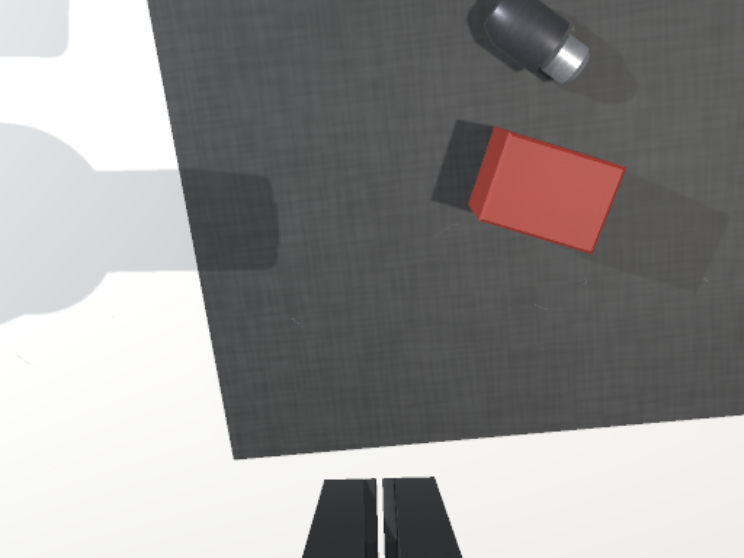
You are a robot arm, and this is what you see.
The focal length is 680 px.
the plug left/right of gripper - right
the surface at 220,127 along-axis offset from the fingertips - 18.8 centimetres
the block from gripper fingertips - 16.0 centimetres
